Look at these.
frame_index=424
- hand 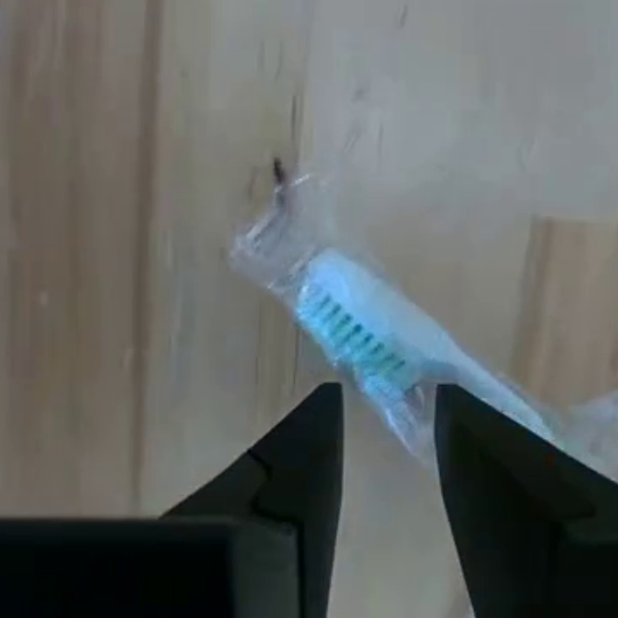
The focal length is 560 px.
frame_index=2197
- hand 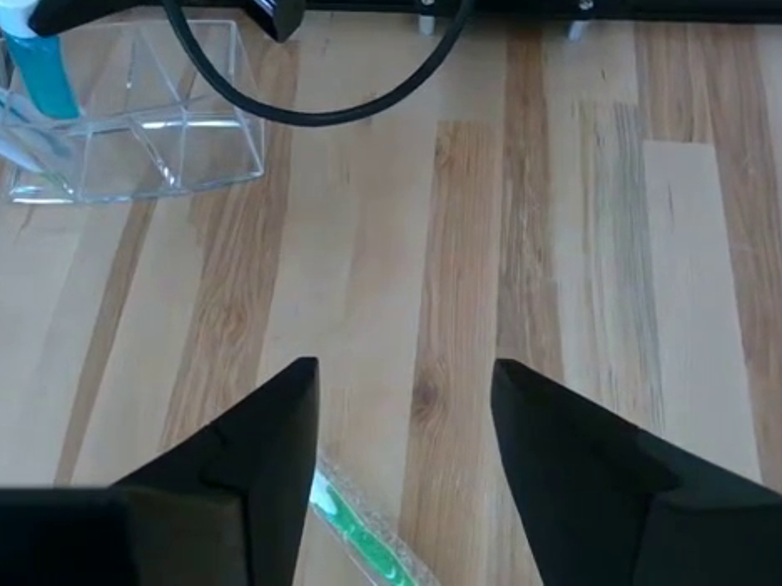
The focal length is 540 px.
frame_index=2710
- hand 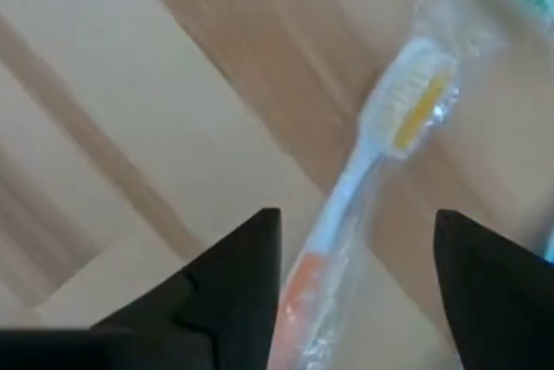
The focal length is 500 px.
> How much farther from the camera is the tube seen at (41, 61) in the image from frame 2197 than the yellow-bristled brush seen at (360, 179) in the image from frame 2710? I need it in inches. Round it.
4 inches.
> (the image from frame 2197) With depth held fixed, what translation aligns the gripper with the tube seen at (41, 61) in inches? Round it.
Left 6 inches; up 3 inches.
